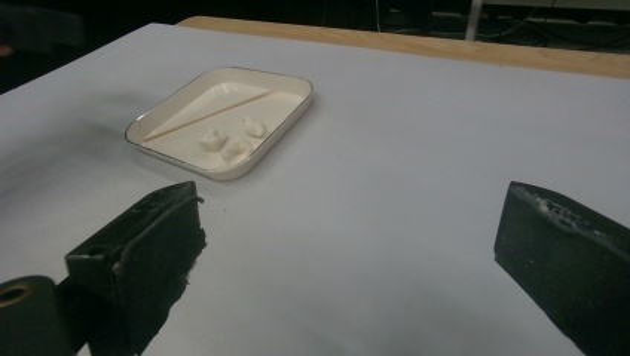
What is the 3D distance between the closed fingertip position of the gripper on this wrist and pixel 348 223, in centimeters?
11.3

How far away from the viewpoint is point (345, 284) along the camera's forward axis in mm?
191

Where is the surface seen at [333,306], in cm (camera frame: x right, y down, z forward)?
(1.1, 7.3, 18.3)

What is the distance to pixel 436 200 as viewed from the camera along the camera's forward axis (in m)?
0.225

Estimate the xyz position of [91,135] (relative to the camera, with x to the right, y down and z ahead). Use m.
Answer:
(-0.243, -0.046, 0.349)

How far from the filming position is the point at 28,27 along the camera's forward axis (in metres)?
0.226

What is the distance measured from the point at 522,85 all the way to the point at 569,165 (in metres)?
0.112

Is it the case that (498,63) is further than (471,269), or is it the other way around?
(498,63)

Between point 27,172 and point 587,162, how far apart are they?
0.487 metres

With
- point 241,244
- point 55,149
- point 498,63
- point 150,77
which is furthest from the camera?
point 150,77

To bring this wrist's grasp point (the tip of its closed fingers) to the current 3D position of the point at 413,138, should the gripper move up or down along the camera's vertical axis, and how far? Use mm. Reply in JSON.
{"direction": "up", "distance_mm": 40}

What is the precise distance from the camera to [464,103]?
0.301m

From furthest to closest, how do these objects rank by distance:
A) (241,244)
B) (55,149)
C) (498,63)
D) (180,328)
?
(498,63), (55,149), (241,244), (180,328)

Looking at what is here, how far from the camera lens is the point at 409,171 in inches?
9.79

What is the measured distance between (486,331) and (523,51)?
0.367m

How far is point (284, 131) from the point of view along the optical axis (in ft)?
0.960

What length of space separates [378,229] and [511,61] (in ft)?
0.970

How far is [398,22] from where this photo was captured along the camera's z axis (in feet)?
5.870

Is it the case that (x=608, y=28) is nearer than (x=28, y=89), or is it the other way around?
(x=28, y=89)

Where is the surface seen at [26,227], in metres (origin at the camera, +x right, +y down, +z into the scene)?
(-0.235, 0.041, 0.261)

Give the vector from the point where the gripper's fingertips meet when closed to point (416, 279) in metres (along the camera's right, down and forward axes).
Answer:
(0.051, 0.053, 0.075)

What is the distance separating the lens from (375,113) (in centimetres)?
30.8

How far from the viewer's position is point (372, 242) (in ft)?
0.684

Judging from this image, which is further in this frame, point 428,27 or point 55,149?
point 428,27

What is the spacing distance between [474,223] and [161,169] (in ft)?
0.848

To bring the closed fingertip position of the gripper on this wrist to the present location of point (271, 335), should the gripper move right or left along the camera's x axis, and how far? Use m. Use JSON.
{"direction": "left", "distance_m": 0.032}

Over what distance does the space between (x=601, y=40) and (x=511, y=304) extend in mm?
1969
